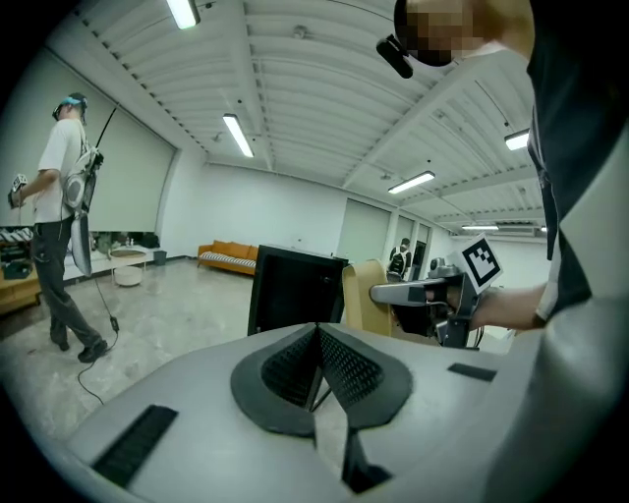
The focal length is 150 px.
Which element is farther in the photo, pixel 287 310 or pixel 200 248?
pixel 200 248

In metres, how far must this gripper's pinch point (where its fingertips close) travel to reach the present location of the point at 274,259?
0.595

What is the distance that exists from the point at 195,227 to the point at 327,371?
4817 mm

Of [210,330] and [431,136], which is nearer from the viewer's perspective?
[210,330]

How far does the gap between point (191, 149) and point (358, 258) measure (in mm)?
5444

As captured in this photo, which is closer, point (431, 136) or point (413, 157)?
point (431, 136)

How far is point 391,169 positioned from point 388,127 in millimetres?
1197

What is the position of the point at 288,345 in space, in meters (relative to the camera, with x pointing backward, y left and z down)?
(-0.075, 0.015, 0.054)

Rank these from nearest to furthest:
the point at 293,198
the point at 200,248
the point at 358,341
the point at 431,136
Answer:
the point at 358,341
the point at 431,136
the point at 200,248
the point at 293,198

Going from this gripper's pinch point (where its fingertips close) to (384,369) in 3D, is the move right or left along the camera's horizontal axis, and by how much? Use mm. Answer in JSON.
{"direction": "right", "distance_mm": 22}

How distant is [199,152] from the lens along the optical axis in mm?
2940

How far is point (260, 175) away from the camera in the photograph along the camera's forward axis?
3.764 m

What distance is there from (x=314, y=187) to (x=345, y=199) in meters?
0.948

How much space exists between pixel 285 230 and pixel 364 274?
382.4 centimetres

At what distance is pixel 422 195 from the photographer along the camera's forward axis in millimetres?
3369

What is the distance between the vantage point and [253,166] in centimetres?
355.9

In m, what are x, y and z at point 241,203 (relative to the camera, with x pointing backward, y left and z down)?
(-3.701, 2.012, -1.281)

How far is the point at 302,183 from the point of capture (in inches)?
155.10

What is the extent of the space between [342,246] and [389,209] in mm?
1998

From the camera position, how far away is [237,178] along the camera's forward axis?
3.656m

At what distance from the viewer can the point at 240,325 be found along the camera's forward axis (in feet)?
5.092

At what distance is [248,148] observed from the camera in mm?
2344

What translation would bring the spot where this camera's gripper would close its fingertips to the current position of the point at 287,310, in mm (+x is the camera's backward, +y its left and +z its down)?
(-645, 157, 269)

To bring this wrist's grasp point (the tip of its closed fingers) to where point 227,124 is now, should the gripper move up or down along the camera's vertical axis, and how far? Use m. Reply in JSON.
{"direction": "up", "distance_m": 1.939}

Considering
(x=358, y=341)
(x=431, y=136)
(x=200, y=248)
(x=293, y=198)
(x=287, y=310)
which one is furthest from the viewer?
(x=293, y=198)

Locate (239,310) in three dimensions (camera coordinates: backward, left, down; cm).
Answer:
(-185.8, 105.8, 83.9)

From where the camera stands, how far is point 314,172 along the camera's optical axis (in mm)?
3759
